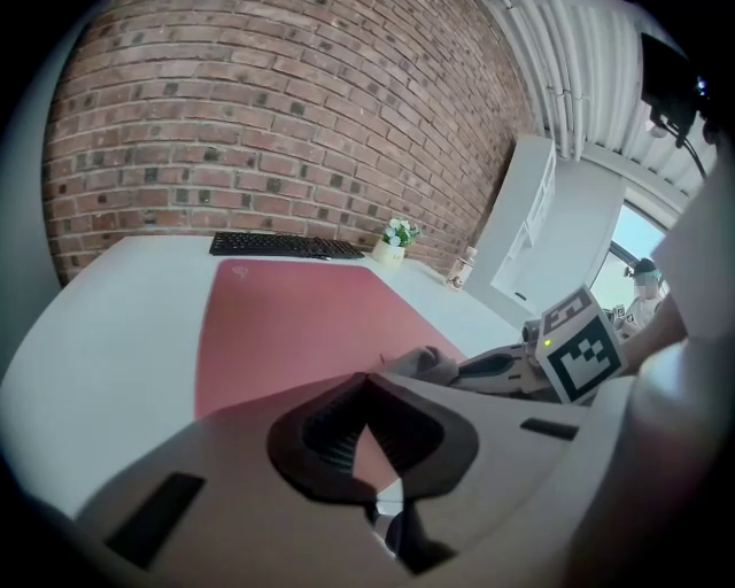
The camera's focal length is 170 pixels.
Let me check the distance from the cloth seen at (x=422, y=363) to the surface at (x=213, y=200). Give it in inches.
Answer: 24.1 inches.
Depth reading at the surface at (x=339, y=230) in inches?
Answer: 24.7 inches.
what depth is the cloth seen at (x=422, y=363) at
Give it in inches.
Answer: 7.8 inches.
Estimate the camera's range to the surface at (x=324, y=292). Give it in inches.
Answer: 13.4 inches.
